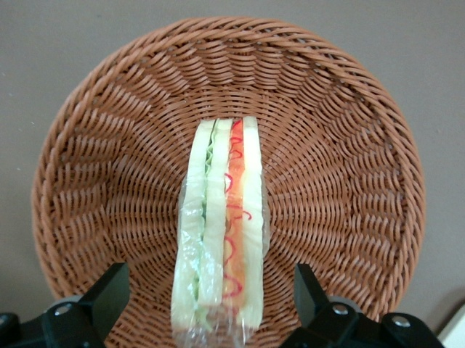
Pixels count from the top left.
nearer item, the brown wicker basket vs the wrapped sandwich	wrapped sandwich
